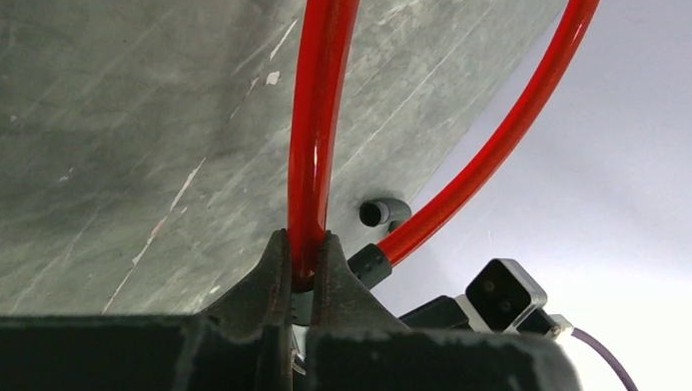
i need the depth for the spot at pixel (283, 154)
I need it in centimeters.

It's 20 cm away.

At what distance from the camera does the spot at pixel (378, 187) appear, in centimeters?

Looks like 43 cm.

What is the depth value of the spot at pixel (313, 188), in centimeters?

That's 12 cm.

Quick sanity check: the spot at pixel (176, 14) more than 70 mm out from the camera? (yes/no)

Yes.

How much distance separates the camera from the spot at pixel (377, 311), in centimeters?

8 cm.

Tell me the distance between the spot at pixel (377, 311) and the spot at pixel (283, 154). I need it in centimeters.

Just about 13 cm.

